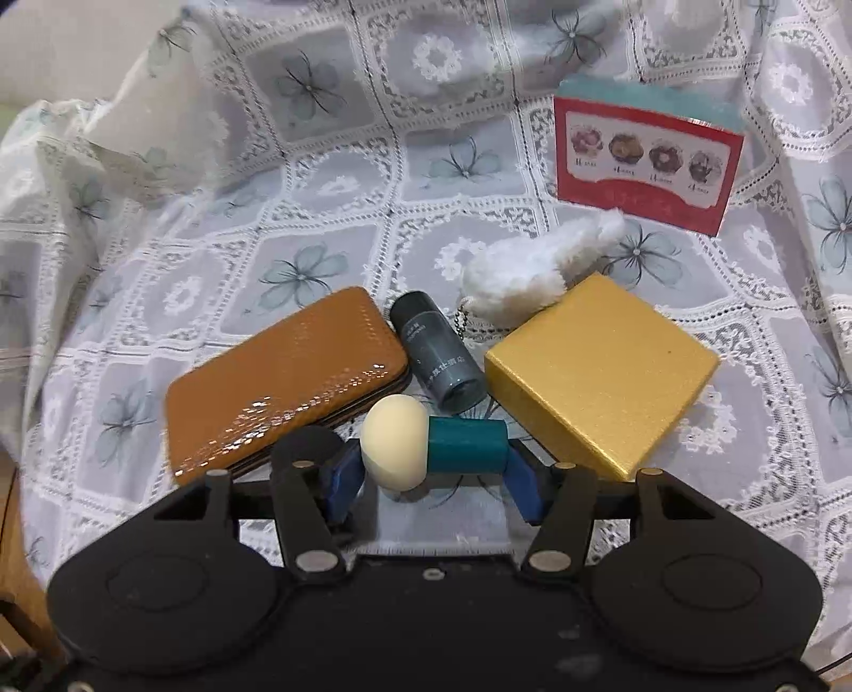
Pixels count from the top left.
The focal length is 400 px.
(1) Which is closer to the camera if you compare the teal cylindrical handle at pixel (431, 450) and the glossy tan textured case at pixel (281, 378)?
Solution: The teal cylindrical handle
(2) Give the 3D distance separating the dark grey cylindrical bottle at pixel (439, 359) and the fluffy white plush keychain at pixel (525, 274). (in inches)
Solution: 2.2 in
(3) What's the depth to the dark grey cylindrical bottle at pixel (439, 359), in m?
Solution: 0.187 m
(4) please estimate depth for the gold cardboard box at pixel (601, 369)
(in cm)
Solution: 16.3 cm
